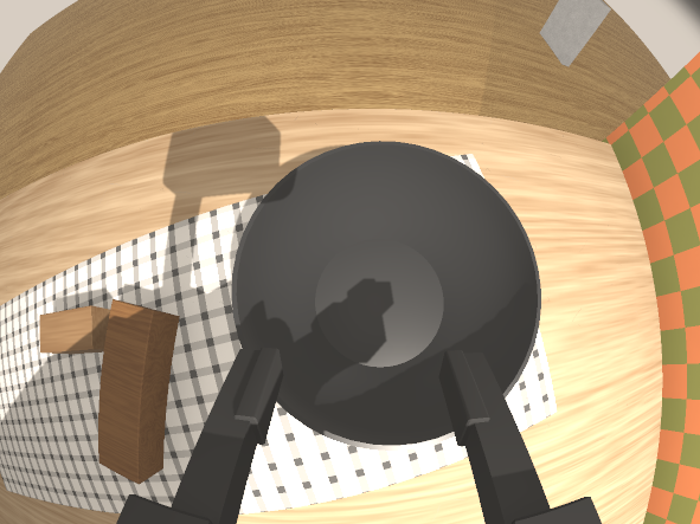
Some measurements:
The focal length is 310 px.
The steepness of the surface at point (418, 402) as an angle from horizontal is 62 deg.
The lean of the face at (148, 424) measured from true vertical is 0 deg.
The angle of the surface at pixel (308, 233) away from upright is 32 deg.
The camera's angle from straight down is 15 deg.
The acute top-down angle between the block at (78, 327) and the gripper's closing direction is 10 deg.
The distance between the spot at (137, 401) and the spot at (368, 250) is 18.7 centimetres.
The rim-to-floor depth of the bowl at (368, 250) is 6.5 centimetres.
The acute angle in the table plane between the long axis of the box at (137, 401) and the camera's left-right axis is 80 deg.
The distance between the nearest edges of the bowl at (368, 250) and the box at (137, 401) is 7.3 centimetres.
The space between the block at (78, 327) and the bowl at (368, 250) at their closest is 12.7 centimetres.
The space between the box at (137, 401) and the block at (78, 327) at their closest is 0.8 centimetres.
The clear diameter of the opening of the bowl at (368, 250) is 15.1 centimetres.
